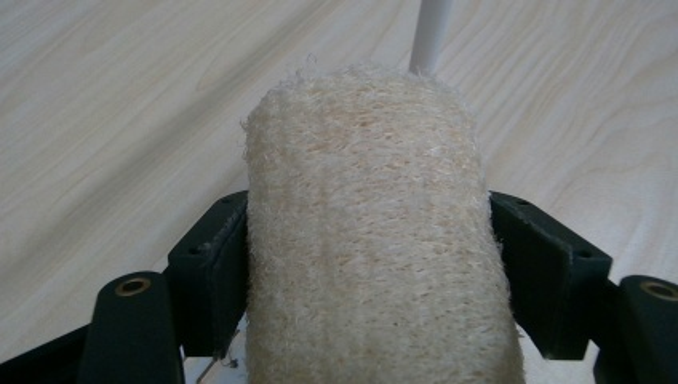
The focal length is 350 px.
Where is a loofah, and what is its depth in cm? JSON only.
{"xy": [378, 308], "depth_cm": 5.1}
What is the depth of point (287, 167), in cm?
6.1
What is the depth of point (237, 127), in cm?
16.1
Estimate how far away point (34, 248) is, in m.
0.142
